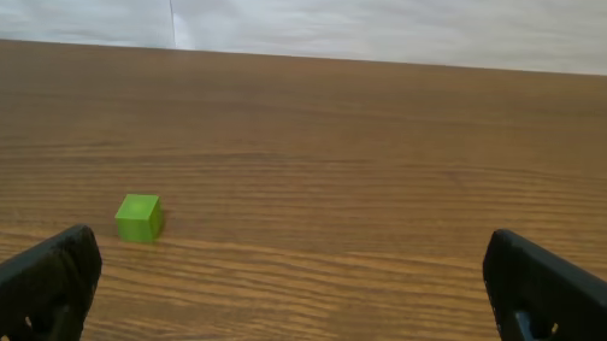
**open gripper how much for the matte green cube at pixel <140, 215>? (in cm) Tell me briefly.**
My estimate is 3.5 cm.

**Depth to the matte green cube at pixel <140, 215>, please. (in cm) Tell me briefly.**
30.4 cm, roughly.

